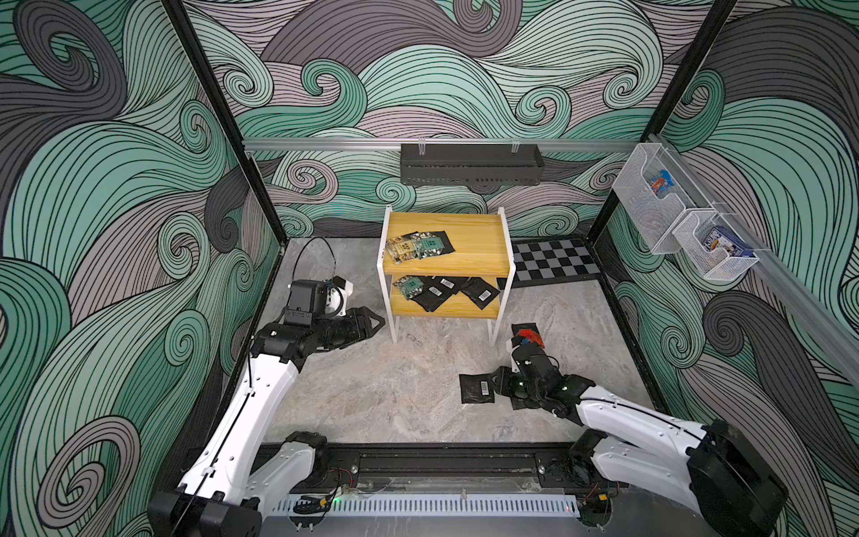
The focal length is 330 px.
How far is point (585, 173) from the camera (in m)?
1.072
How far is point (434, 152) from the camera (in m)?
0.973
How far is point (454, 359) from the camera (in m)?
0.931
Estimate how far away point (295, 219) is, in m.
1.223
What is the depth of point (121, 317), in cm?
60.5
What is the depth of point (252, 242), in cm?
107.7
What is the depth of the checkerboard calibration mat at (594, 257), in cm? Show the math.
True size ≈ 16.3 cm
Endpoints: (584, 237), (604, 277)
Size in the image = √((604 − 584)² + (277 − 237)²) = 45 px
Depth = focal length × true size ÷ size in the image = 330 × 16.3 ÷ 45 = 119.5 cm
